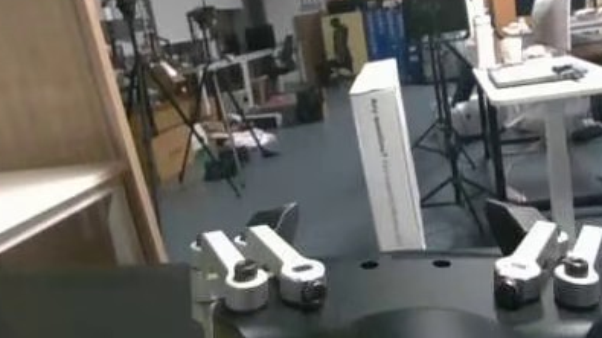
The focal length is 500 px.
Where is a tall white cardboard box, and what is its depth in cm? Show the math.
Location: (386, 162)
Edges: (362, 161), (410, 153)
Apparent size = √((410 − 362)² + (161 − 153)²) = 49 px
Real size ≈ 12.0 cm
Distance = focal length × real size / apparent size = 500 × 12.0 / 49 = 122.4 cm
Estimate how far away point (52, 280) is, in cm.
66.0
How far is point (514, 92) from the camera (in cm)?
134.7
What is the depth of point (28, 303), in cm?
60.5
